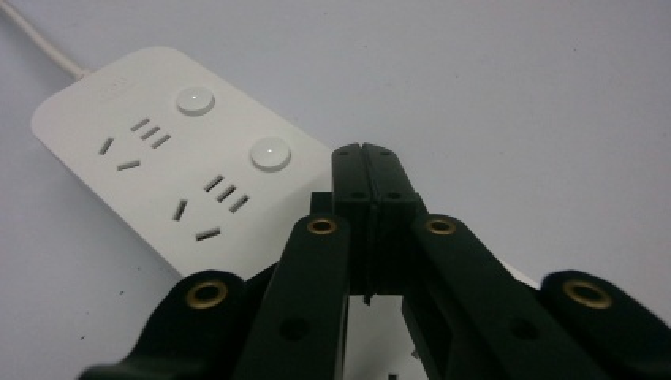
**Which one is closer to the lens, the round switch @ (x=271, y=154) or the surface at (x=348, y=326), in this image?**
The surface at (x=348, y=326).

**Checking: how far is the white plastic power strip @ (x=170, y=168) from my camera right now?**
Approx. 0.122 meters.

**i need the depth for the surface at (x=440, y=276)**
Approx. 0.062 meters.

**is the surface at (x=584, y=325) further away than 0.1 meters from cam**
Nope.

